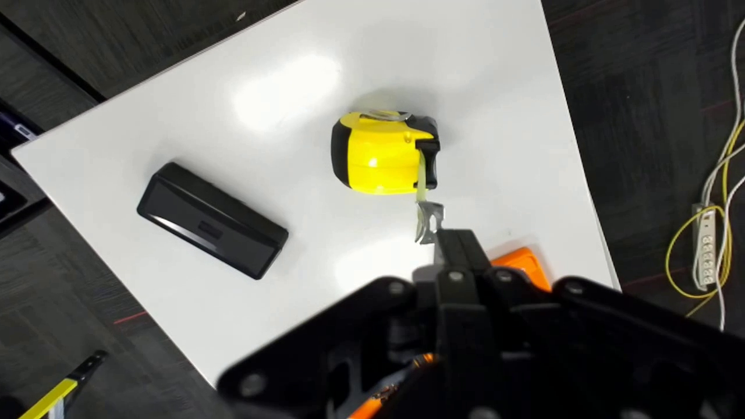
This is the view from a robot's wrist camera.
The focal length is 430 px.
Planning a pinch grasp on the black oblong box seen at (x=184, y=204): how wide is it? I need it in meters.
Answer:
about 0.053 m
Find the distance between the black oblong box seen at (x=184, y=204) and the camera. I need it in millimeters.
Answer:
about 360 mm
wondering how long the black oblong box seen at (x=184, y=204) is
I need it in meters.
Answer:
about 0.120 m
